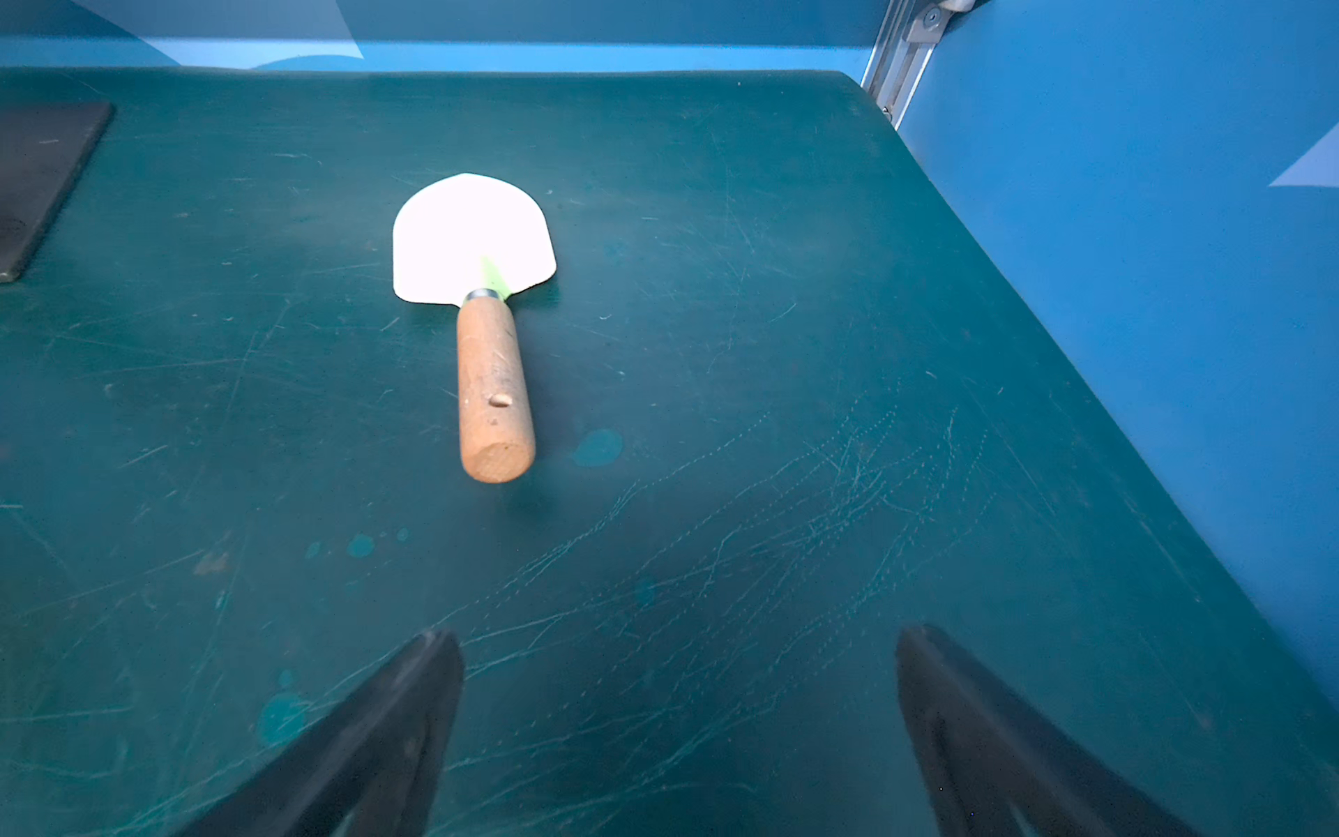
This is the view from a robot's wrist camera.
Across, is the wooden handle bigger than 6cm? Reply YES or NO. NO.
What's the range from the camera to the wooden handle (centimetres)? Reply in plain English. Looks like 17.3cm.
